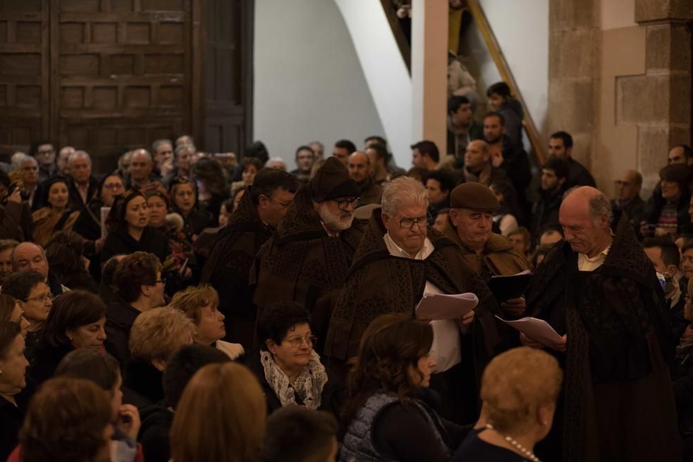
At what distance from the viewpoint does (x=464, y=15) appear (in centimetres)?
2152

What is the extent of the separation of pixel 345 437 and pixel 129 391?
1260 millimetres

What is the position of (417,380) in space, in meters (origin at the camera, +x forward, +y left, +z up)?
(6.61, -0.24, -0.51)

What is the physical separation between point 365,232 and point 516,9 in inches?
462

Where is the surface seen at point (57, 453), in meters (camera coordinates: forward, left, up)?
(5.31, 0.79, -0.61)

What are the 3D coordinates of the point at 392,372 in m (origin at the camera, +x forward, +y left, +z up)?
(6.61, -0.16, -0.48)

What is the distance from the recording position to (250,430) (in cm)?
533

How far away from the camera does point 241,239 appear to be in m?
10.8

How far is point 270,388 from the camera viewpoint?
780 cm

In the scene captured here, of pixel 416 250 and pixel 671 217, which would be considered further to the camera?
pixel 671 217

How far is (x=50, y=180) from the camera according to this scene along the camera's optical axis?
15882 mm

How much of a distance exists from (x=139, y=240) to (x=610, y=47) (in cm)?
713

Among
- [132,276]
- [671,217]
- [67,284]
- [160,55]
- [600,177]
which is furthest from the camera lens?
[160,55]

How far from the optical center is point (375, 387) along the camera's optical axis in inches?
262

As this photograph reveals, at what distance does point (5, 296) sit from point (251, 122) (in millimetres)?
18255

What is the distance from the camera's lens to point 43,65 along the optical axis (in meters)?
24.2

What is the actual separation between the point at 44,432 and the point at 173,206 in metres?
10.5

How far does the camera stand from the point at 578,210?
869 cm

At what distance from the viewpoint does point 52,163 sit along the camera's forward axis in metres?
21.7

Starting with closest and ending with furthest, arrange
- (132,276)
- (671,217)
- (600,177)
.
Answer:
(132,276)
(671,217)
(600,177)

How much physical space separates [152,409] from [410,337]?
991 mm

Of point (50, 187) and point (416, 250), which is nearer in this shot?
point (416, 250)

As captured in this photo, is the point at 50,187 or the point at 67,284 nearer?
the point at 67,284
